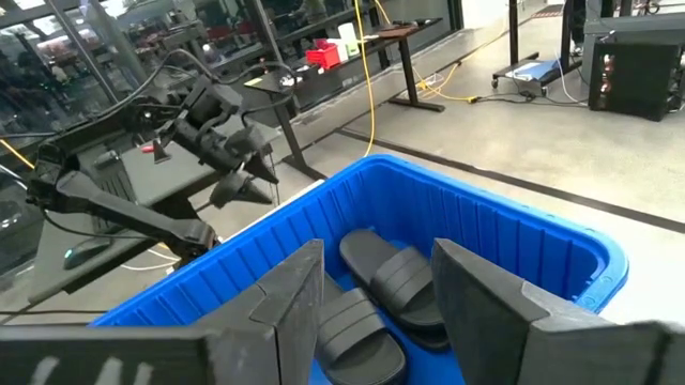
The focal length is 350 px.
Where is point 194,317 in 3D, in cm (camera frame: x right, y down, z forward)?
(-24.7, 19.8, 55.3)

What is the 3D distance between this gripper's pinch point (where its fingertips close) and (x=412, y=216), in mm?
556

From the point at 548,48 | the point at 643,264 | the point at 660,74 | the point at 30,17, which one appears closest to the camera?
the point at 643,264

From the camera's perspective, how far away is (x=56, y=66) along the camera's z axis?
3.115 m

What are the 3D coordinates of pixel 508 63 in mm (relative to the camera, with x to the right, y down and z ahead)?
(1864, -1511, 4032)

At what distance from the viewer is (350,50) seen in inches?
109.76

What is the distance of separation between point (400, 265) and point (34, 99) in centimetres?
397.2

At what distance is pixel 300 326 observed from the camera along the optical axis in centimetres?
7.2

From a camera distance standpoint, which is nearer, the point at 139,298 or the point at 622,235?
the point at 139,298

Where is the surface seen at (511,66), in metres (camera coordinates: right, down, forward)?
(1.671, -1.304, 3.567)

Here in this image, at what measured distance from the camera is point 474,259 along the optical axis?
90 millimetres

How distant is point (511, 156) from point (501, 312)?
2.732 meters

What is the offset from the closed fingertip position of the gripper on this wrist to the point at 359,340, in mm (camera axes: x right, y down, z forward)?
(3, 180, 358)

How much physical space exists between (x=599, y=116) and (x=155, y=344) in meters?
3.323

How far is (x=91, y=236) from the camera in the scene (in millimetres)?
1029

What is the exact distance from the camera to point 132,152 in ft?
4.727

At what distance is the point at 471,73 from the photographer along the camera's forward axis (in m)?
4.123

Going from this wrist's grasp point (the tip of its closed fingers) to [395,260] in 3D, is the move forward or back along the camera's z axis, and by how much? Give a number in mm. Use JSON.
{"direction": "forward", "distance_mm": 435}

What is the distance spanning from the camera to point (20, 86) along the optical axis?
118.42 inches

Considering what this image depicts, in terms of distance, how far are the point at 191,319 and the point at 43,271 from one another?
743 millimetres

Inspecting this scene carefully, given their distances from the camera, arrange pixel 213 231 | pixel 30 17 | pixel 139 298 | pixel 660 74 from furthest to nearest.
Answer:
1. pixel 30 17
2. pixel 660 74
3. pixel 213 231
4. pixel 139 298

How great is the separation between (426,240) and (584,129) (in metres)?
2.552

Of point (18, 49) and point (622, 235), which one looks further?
point (18, 49)

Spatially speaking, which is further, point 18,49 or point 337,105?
point 337,105

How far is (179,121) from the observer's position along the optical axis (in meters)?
0.578

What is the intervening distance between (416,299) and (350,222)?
0.220 m

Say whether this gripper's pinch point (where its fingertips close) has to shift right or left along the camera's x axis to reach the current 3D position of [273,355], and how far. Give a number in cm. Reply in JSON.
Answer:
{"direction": "left", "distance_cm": 2.3}
